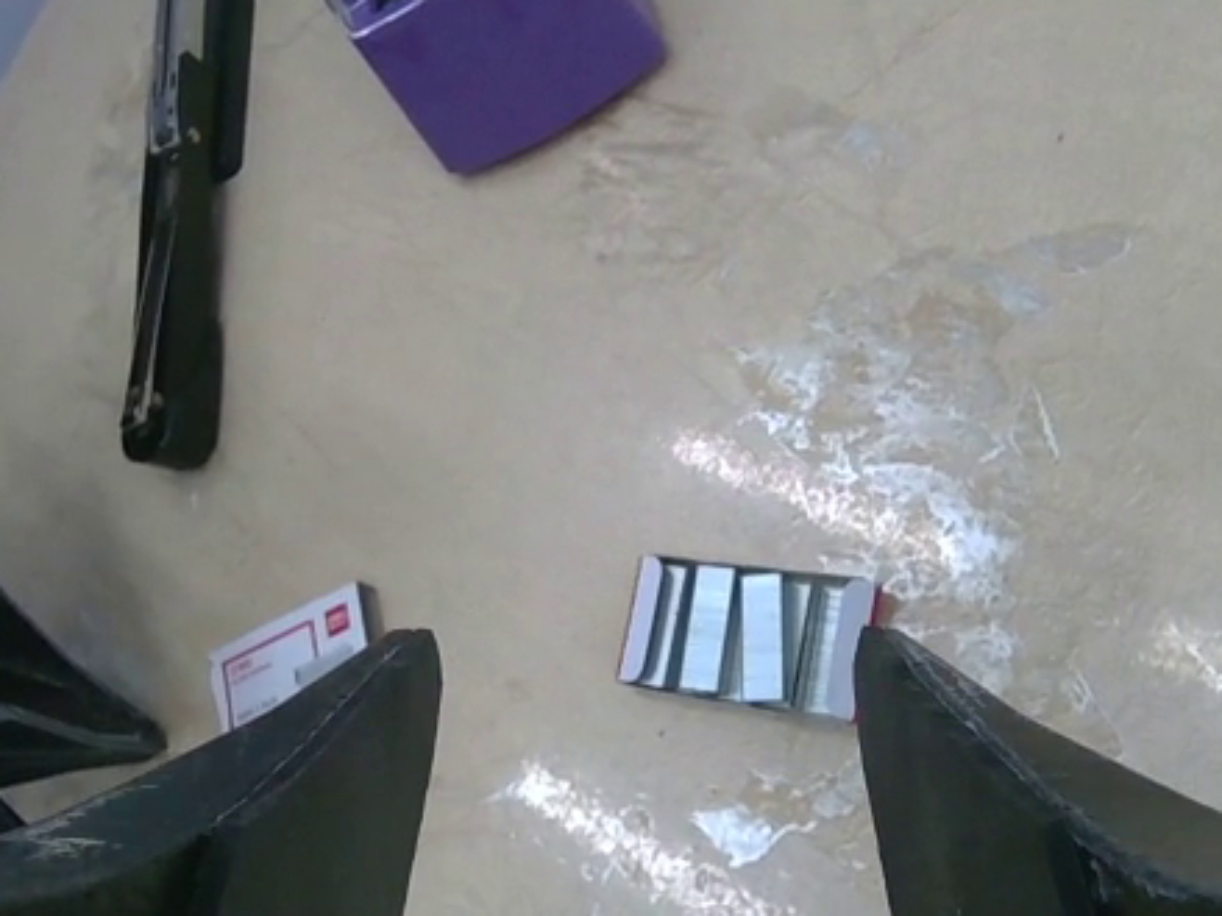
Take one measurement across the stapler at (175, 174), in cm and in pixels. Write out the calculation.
Actual span ≈ 3.3 cm
Edges: (145, 172), (226, 178)
Span in pixels = √((226 - 145)² + (178 - 172)²) = 81 px
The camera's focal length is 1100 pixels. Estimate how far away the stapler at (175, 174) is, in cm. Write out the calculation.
Distance = focal length · actual span / span in pixels = 1100 · 3.3 / 81 = 44.8 cm
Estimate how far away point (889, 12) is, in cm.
35.1
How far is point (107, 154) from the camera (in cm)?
51.8
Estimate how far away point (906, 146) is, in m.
0.335
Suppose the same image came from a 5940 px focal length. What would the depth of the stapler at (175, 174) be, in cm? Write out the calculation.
Distance = focal length · actual span / span in pixels = 5940 · 3.3 / 81 = 242.0 cm
